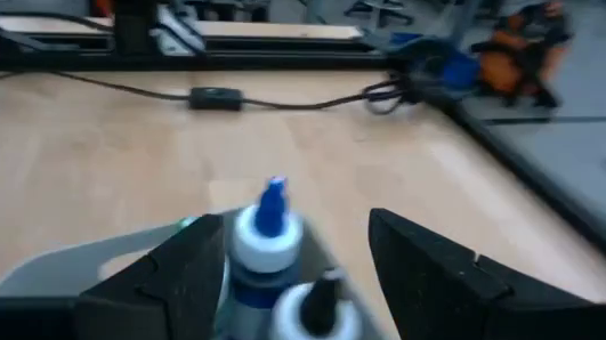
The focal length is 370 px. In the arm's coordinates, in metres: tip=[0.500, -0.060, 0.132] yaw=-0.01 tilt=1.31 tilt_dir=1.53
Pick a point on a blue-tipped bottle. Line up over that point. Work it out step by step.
Blue-tipped bottle: at (261, 236)
Spot straight below the gripper: (282, 298)
Offset right in the image ~ -0.008 m
Offset up in the image ~ 0.022 m
Image right, in the arm's axes = (cos(yaw), sin(yaw)) = (cos(-0.01), sin(-0.01)) = (1.000, -0.010)
Image up, in the arm's axes = (-sin(yaw), cos(yaw)) = (0.010, 1.000)
Move = offset right * image right + offset up * image up = -0.008 * (1.000, -0.010) + 0.022 * (0.010, 1.000) = (-0.008, 0.022) m
Goal = tip + move = (0.500, -0.060) + (-0.008, 0.022) = (0.492, -0.038) m
Length of the move = sqrt((-0.008)**2 + 0.022**2) = 0.023 m
Lined up before moving (within 0.02 m)? 0.023 >= 0.02, so no
